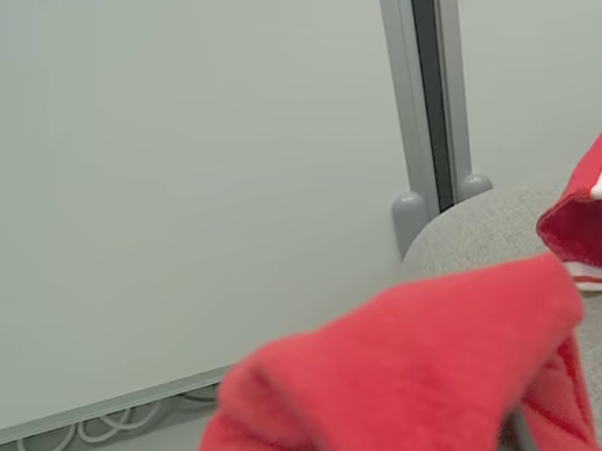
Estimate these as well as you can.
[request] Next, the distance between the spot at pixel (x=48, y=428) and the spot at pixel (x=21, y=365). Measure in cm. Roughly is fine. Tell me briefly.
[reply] Straight line: 9 cm.
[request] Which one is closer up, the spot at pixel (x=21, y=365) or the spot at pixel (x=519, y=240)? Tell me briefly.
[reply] The spot at pixel (x=519, y=240) sits closer.
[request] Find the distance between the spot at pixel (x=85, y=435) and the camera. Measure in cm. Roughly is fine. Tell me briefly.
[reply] 89 cm from the camera.
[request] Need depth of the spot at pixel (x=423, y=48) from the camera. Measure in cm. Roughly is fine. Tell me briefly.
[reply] It's roughly 70 cm from the lens.
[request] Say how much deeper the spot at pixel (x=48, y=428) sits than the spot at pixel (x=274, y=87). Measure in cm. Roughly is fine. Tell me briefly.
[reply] Roughly 13 cm farther from the camera.
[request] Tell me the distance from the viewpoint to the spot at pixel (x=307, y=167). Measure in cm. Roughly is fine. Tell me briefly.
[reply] Roughly 73 cm.
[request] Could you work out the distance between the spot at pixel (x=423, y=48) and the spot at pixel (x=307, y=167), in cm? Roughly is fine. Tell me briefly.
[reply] About 17 cm apart.
